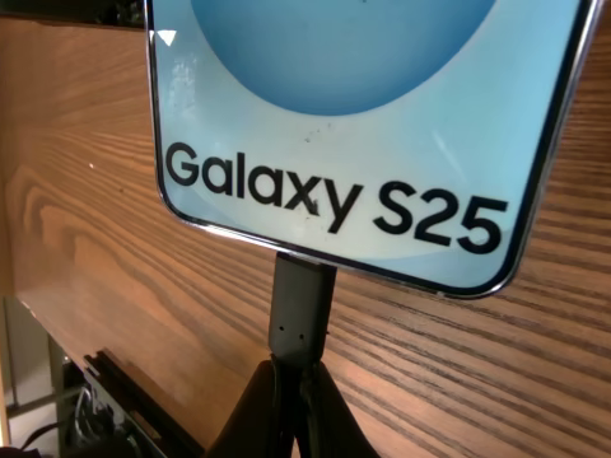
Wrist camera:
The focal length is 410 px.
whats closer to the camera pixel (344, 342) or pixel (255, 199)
pixel (255, 199)
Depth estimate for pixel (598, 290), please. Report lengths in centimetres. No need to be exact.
13 cm
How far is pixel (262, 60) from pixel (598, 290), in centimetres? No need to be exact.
13 cm
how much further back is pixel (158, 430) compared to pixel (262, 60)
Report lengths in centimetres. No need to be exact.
26 cm
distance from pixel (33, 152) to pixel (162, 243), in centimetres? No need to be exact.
33 cm
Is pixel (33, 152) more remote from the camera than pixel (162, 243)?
yes
